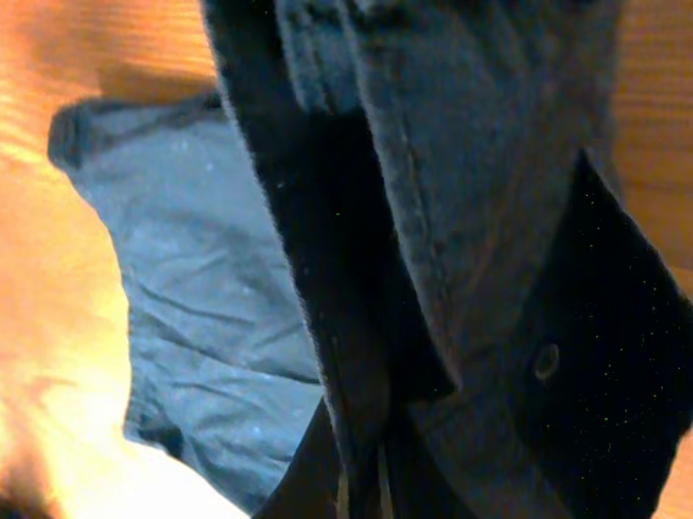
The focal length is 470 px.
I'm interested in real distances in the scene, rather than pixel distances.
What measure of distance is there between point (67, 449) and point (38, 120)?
30.6cm

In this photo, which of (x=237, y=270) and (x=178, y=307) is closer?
(x=237, y=270)

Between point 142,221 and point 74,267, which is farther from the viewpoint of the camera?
point 74,267

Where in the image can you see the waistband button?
[547,359]

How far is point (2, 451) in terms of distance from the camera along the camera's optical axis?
508 millimetres

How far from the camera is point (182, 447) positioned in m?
0.375

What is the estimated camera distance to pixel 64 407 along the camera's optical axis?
441 millimetres

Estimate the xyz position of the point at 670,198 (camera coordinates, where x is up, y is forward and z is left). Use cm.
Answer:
(2.8, 20.6, -14.7)

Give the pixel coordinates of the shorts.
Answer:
[452, 216]

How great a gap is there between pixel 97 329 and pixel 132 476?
140 mm

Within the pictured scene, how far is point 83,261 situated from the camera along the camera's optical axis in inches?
15.05

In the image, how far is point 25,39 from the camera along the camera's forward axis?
352 millimetres

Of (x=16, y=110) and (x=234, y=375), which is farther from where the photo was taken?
(x=16, y=110)

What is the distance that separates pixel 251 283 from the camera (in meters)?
0.309

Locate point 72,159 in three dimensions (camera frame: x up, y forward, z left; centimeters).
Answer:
(7.2, 33.7, 19.4)

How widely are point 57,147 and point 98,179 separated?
0.142 feet

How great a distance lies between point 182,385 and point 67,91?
0.764 feet

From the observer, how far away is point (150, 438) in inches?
15.25

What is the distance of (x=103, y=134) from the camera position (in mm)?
323
